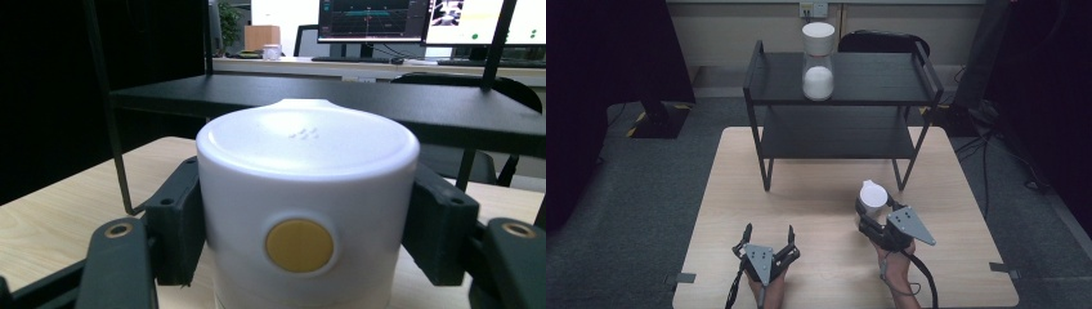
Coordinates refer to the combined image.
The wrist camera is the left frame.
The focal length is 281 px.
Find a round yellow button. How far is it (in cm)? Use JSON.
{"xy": [299, 246], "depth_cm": 6.4}
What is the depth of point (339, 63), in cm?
140.7
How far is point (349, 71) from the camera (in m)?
1.374
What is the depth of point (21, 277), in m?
0.274
